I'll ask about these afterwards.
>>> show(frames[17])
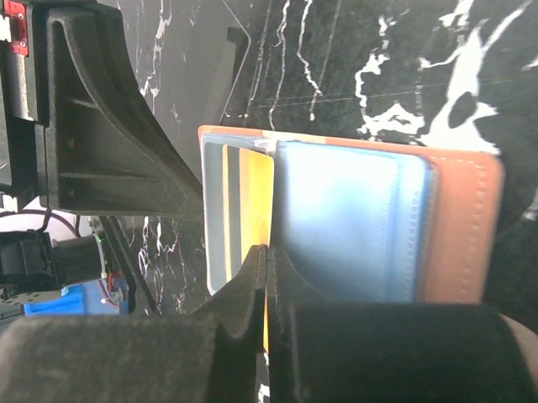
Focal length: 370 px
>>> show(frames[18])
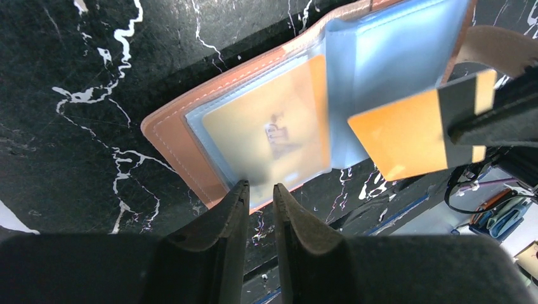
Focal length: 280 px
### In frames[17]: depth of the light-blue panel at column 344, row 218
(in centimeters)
12.2 cm

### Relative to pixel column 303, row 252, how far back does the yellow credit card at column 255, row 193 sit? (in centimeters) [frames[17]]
2.3 cm

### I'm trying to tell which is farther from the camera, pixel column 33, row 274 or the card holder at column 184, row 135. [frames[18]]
the card holder at column 184, row 135

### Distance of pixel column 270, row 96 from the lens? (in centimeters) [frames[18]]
11.5 cm

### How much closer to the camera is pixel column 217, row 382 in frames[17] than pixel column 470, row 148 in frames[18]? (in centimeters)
9.8 cm

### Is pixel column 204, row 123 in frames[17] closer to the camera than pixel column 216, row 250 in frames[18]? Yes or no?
no

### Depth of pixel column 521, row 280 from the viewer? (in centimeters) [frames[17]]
8.8 cm

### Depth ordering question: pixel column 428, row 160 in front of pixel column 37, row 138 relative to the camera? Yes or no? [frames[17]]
yes

